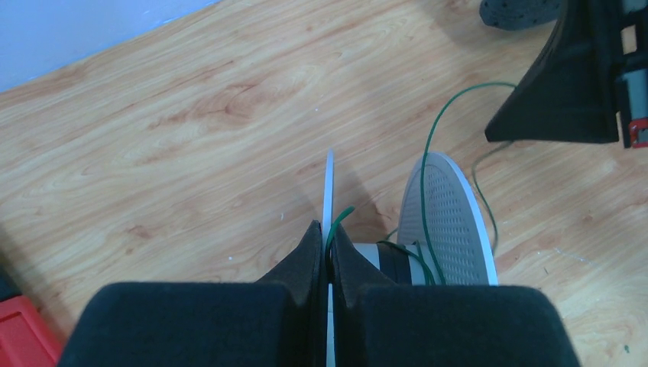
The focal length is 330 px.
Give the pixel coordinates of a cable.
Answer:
(423, 179)

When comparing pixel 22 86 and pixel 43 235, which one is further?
pixel 22 86

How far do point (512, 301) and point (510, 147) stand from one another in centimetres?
36.5

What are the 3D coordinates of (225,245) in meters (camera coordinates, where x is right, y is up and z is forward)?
(-0.103, -0.058, 0.326)

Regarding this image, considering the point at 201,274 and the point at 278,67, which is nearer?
the point at 201,274

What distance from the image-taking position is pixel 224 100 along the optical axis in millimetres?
376

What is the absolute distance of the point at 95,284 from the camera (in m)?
0.32

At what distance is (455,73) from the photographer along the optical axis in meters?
0.38

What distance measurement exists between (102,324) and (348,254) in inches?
3.04

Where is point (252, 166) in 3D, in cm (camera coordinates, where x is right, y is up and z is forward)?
(-8.2, 2.2, 35.1)

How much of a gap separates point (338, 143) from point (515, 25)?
0.719ft

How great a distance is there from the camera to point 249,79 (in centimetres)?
38.4

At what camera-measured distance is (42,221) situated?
0.34m

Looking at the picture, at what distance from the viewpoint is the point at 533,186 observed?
13.23 inches

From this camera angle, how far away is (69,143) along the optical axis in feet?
1.19

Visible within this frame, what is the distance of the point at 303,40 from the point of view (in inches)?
15.70

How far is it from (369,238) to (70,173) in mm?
328
